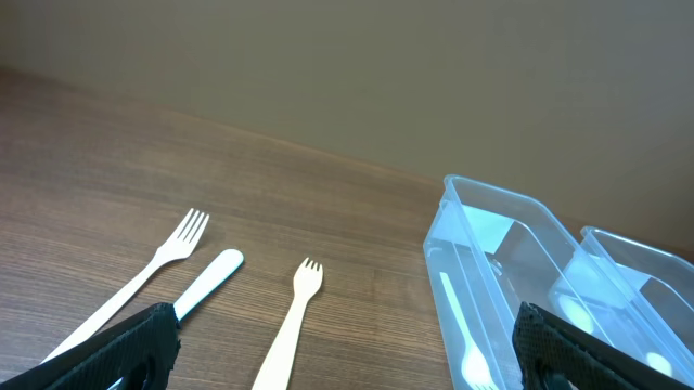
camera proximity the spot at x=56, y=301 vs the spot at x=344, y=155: the spot at x=56, y=301
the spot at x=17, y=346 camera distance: 223 mm
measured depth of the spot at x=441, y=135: 610 mm
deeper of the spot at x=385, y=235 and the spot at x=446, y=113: the spot at x=446, y=113
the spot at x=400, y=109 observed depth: 588 mm
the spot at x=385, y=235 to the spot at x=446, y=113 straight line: 261 mm
